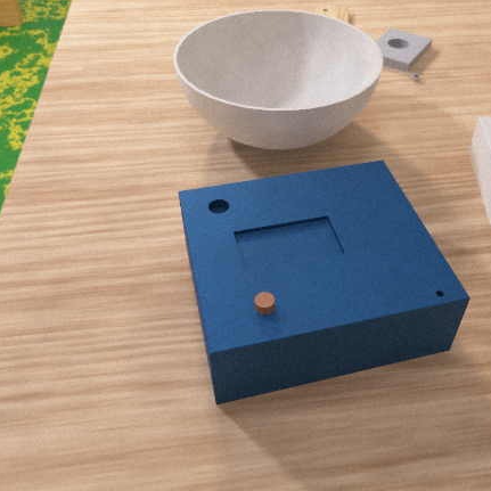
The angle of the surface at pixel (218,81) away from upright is 41 degrees.
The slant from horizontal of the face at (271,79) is 39 degrees.
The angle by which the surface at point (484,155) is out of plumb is 0 degrees.
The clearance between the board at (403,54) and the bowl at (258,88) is 3.6 inches.
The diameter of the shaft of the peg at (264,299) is 0.5 inches.
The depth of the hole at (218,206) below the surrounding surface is 0.3 inches.
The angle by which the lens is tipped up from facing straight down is 44 degrees.
